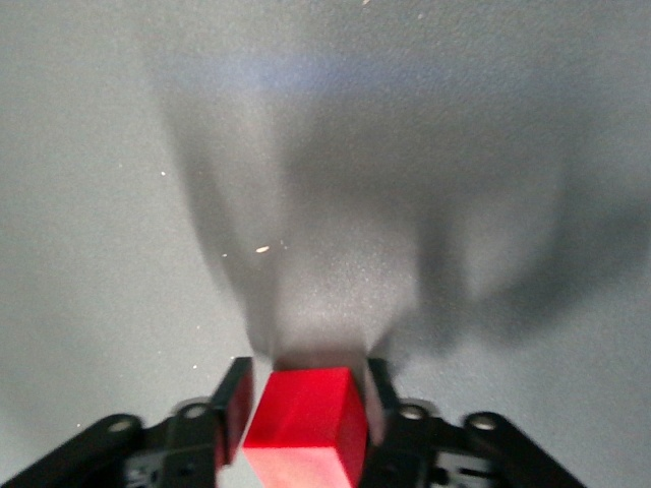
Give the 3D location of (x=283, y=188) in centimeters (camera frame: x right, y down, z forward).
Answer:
(-1.4, -1.7, 12.0)

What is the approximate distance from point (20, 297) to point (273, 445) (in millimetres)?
136

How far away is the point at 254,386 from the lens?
6.52 inches

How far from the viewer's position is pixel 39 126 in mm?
127

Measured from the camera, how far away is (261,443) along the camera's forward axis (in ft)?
0.399

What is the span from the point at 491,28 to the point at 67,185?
140 millimetres

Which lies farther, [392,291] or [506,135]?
[392,291]

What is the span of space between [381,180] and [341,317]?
54 millimetres

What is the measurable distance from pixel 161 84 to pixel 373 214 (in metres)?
0.072

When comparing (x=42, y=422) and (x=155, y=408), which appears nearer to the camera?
(x=155, y=408)

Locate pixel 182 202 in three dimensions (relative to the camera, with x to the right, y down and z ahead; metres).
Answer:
(-0.048, -0.014, 0.130)

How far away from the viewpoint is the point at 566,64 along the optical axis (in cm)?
8.9

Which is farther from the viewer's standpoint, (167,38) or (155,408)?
(155,408)

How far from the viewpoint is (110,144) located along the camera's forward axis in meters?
0.125

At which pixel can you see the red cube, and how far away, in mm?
[305,426], 125 mm

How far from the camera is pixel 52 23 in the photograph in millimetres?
110

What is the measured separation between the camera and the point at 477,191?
0.108m

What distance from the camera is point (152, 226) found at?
138mm
